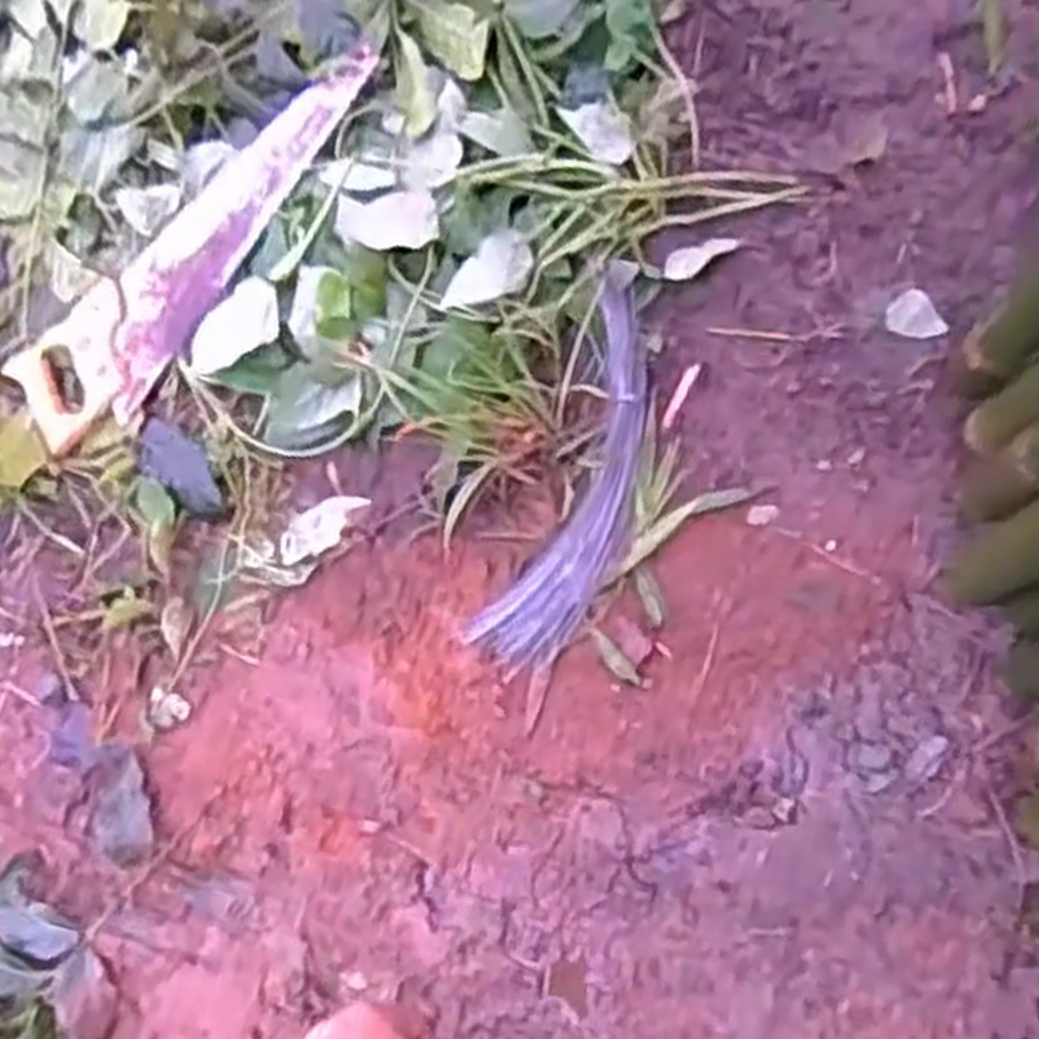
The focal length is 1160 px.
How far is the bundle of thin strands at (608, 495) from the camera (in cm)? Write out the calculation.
Opposite edges: (629, 272), (486, 648)
Actual size ≈ 36.4 cm
Size in the image = √((629 − 486)² + (648 − 272)²) = 402 px
Depth = focal length × actual size / size in the image = 1160 × 36.4 / 402 = 105.0 cm
